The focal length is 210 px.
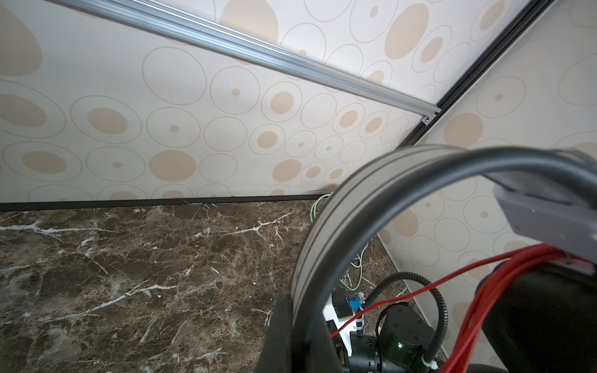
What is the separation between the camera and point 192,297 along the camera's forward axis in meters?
0.466

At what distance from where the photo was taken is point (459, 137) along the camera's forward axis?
0.668 meters

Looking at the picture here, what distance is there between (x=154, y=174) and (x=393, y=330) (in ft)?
1.962

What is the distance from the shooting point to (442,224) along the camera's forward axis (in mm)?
709

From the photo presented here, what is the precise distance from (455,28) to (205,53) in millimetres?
582

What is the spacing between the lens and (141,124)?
0.431 m

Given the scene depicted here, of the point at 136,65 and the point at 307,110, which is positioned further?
the point at 307,110

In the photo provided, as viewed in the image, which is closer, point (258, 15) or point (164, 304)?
point (258, 15)

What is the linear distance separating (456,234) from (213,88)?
2.642ft

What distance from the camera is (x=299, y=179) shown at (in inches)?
30.25

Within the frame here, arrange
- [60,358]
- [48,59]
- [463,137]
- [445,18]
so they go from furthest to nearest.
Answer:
[463,137] → [445,18] → [60,358] → [48,59]

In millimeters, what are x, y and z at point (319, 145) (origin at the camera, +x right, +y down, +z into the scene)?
(76, -123, 668)

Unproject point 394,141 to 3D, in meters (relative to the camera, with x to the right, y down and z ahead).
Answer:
(0.370, -0.157, 0.784)

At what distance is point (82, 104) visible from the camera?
37.0cm

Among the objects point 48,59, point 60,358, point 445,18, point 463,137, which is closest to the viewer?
point 48,59

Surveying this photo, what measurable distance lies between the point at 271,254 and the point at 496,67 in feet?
2.680

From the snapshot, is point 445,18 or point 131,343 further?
point 445,18

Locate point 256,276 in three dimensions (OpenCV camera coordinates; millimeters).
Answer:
(-105, 221, 551)

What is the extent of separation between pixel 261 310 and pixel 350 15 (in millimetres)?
630

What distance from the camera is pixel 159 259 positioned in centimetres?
48.3

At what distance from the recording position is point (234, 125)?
0.510 meters

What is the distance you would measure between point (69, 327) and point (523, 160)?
60.3 cm

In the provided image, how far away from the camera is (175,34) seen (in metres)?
0.311
